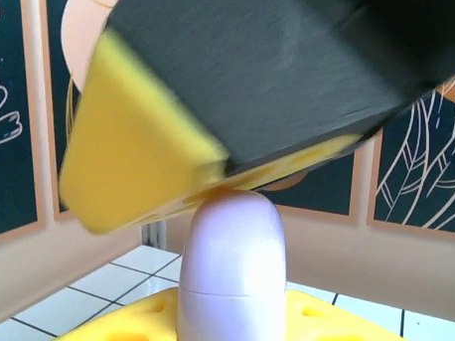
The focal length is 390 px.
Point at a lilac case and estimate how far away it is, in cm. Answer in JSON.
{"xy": [230, 296], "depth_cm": 6.6}
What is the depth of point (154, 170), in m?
0.068
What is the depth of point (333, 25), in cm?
7.3
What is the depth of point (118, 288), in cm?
63.8
